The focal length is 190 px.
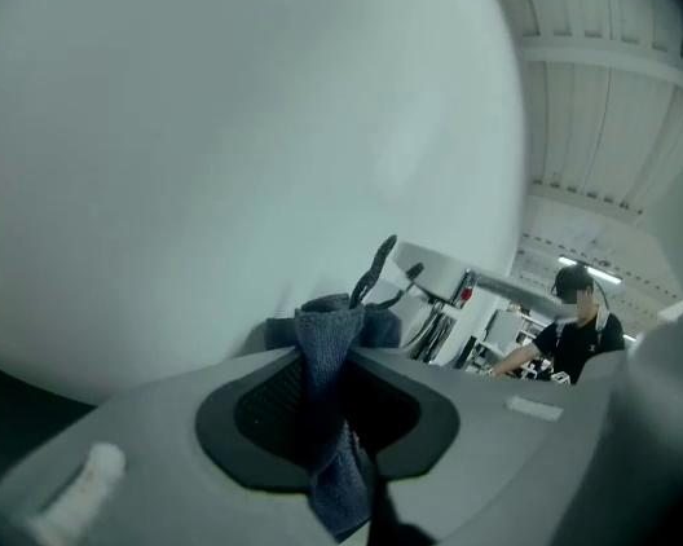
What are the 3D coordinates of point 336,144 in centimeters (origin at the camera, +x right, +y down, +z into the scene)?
(-0.1, -8.5, 11.3)

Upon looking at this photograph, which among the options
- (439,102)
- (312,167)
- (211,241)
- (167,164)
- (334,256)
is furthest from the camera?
(439,102)

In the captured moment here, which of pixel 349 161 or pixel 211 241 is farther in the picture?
pixel 349 161

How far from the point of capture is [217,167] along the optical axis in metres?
0.075

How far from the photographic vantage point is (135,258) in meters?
0.062

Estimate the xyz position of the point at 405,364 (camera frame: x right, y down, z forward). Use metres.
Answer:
(0.031, 0.044, 0.090)

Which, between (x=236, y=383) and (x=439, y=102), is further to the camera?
(x=439, y=102)

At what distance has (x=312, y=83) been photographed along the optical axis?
85 mm

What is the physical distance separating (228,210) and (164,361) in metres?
0.098

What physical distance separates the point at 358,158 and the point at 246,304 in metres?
0.128

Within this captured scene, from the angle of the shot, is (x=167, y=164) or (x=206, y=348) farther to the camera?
(x=206, y=348)

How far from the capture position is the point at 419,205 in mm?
204

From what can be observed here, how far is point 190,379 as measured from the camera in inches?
2.46

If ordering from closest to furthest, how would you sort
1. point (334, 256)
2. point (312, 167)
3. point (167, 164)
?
point (167, 164) → point (312, 167) → point (334, 256)

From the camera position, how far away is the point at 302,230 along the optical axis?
0.121m

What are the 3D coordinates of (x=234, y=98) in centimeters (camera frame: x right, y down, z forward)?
(-5.0, -8.5, 6.5)

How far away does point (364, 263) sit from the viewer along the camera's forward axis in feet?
0.569

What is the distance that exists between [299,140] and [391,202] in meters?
0.103

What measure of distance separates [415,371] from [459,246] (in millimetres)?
324

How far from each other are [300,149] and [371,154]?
6.4 cm

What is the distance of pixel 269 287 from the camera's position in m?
0.119

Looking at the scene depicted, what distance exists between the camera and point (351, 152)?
12.3 cm

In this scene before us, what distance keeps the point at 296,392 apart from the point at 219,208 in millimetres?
107
